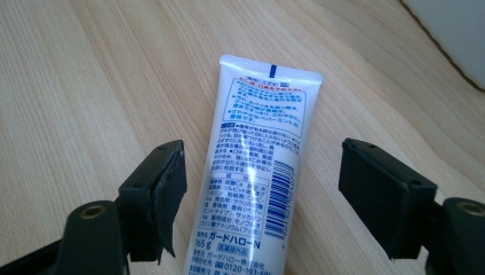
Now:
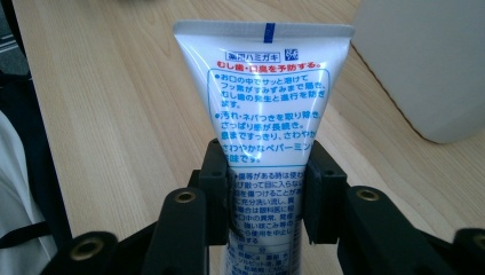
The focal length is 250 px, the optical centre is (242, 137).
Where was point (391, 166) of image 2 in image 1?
[438, 127]
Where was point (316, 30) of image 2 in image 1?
moved
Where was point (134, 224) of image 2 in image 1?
hidden
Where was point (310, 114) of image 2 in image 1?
moved
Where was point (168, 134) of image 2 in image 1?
[133, 92]
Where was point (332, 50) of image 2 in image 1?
moved
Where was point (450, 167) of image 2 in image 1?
out of view
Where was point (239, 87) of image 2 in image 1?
moved
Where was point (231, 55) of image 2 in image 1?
moved
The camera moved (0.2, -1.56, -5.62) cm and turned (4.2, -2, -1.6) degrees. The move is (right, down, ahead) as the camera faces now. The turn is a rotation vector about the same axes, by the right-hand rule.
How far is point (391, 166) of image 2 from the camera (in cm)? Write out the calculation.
Match in image 1: (438, 127)
Lens distortion: small
Without the rotation = (438, 127) rotated by (-4.2, 2, 1.6) degrees = (453, 151)
Shift in x = 453 - 391 = 62 px
Pixels from centre = 453 - 242 = 211 px
Depth = (focal length * move right - pixels from centre * move ahead) / shift = (250 * 0.2 - 211 * (-5.62)) / 62 = (50 - (-1185.82)) / 62 = 1235.82 / 62 = 19.9 cm
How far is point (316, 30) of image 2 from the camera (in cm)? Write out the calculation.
Match in image 1: it moved, so can't triangulate
Depth ~ 7.5 cm
